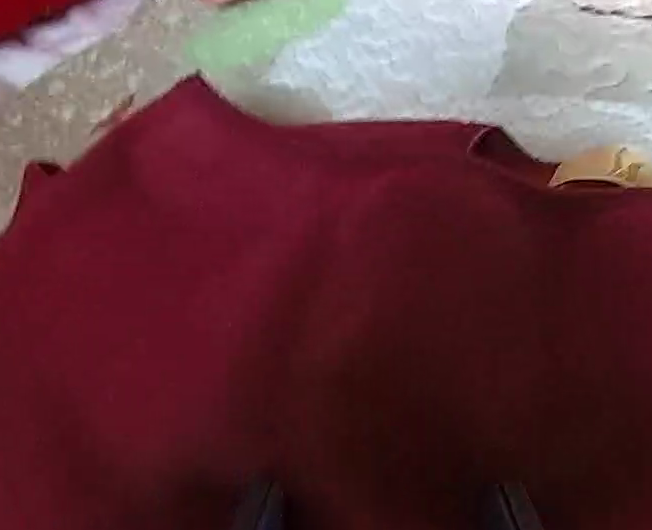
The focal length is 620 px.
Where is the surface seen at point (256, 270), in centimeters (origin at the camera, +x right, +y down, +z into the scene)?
(-1.8, 0.1, 16.2)

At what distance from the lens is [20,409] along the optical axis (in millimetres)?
141

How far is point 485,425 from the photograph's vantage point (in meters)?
0.124

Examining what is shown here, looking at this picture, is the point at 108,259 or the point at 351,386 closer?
the point at 351,386

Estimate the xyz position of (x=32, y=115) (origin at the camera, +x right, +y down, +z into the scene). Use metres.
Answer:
(-0.166, -0.088, 0.316)

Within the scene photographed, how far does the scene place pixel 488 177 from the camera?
169 mm

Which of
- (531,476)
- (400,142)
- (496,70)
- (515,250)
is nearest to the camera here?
(531,476)

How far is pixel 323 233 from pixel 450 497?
0.261 ft

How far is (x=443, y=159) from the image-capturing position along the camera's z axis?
185mm

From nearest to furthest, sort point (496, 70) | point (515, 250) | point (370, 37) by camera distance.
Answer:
point (515, 250) → point (496, 70) → point (370, 37)

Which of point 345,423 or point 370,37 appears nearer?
point 345,423

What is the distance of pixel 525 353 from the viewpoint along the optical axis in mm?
132

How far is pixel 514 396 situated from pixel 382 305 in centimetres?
3.8

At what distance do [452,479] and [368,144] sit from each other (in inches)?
4.80

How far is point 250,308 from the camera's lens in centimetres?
15.3

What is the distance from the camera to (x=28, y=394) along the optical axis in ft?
0.472

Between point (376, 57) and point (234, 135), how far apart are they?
4.05 inches

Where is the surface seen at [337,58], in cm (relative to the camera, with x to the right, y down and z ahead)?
(0.4, -9.7, 27.9)

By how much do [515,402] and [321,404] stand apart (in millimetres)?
42

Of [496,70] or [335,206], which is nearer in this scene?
[335,206]

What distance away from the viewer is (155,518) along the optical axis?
0.122 metres

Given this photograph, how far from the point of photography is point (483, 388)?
5.07 inches

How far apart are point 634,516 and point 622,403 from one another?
0.025 metres
